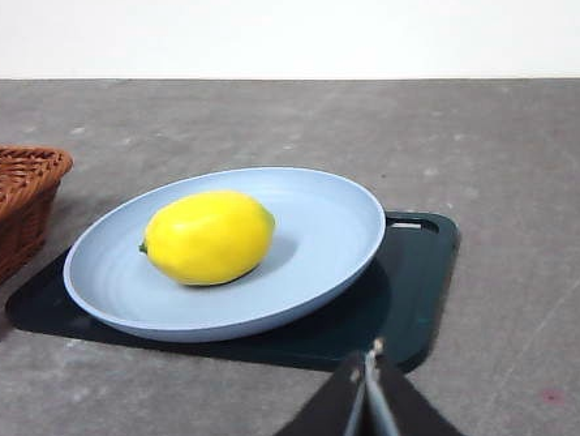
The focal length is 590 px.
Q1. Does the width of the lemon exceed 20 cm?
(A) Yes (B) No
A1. (B) No

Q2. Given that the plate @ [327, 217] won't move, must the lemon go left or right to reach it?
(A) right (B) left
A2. (A) right

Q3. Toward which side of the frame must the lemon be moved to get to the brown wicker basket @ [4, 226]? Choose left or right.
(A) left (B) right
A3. (A) left

